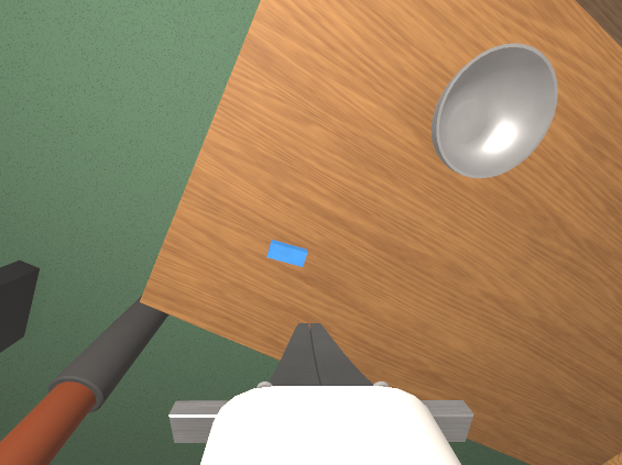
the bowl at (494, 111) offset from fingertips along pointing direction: 24 cm
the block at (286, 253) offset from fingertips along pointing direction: 23 cm
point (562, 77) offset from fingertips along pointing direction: 24 cm
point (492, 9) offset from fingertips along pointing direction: 23 cm
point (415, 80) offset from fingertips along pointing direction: 24 cm
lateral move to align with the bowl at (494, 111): right 24 cm
